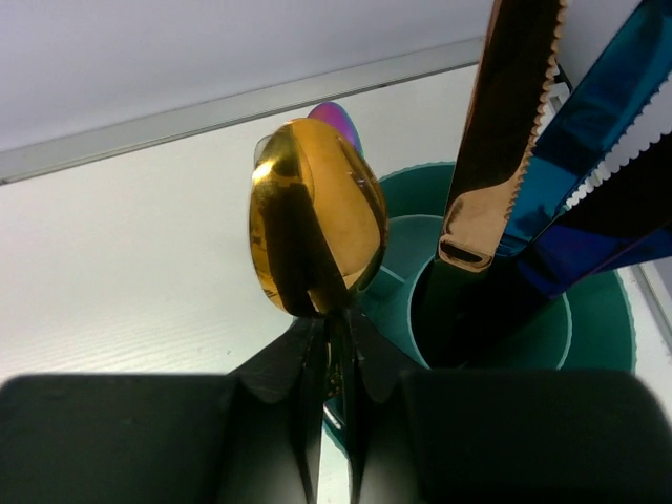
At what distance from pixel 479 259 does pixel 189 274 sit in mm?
194

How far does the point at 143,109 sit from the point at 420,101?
0.664ft

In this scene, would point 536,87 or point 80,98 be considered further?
point 80,98

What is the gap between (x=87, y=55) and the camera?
0.244 meters

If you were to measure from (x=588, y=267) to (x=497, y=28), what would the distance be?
0.073 metres

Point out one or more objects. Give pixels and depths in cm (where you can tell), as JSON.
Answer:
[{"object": "teal caddy", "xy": [420, 263]}, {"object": "iridescent spoon", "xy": [338, 116]}, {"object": "gold spoon", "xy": [315, 226], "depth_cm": 9.6}, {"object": "copper knife", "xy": [504, 116], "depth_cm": 9.5}]

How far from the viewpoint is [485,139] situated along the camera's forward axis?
0.102m

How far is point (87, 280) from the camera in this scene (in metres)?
0.265

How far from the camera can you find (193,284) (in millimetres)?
268

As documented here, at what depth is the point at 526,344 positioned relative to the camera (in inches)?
6.54

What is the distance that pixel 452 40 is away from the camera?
329mm

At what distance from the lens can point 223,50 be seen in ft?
0.892

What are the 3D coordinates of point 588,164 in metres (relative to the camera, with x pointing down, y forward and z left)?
(-0.024, 0.112, -0.070)

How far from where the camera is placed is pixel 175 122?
300 millimetres

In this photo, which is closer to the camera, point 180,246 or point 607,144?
point 607,144

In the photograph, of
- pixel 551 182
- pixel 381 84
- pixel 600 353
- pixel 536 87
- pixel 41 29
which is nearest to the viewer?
pixel 536 87

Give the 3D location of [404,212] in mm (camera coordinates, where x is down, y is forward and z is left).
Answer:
(-21, 231, -40)

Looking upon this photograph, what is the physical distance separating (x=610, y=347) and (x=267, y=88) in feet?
0.894
